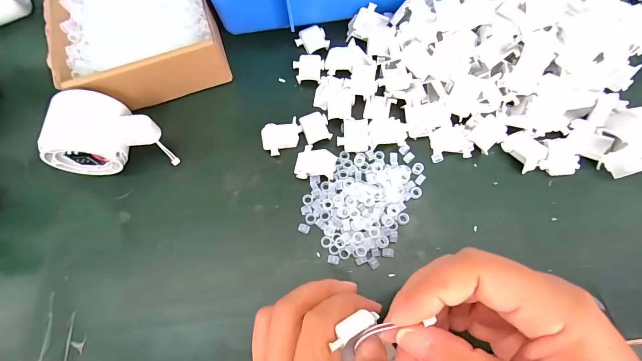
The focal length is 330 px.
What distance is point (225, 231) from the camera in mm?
272

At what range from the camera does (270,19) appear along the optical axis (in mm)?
318

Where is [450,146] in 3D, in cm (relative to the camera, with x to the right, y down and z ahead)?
(11.1, -2.9, 28.3)

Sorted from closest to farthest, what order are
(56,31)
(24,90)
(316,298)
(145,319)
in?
(316,298)
(145,319)
(56,31)
(24,90)

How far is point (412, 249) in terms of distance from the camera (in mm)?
261

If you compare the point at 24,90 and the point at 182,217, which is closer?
the point at 182,217

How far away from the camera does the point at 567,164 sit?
26.9cm

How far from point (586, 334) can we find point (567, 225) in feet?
0.52

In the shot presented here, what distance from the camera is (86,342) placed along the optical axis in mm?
246

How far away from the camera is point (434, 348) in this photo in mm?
149

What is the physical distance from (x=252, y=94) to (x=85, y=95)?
0.13 meters

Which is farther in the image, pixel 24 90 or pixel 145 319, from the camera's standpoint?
pixel 24 90

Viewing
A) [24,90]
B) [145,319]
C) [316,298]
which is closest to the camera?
[316,298]

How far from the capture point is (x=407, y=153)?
284mm

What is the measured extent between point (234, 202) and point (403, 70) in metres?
0.19

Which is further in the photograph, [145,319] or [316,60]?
[316,60]

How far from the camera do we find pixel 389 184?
0.27 metres

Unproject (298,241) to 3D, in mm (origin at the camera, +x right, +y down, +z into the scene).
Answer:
(-18, 49, 265)

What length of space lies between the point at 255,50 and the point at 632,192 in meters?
0.35

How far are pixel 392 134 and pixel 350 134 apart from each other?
0.04m

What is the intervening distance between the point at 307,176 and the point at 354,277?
8.9cm

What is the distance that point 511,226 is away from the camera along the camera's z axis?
26.6 centimetres

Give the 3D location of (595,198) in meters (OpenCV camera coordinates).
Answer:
(0.221, 0.015, 0.267)
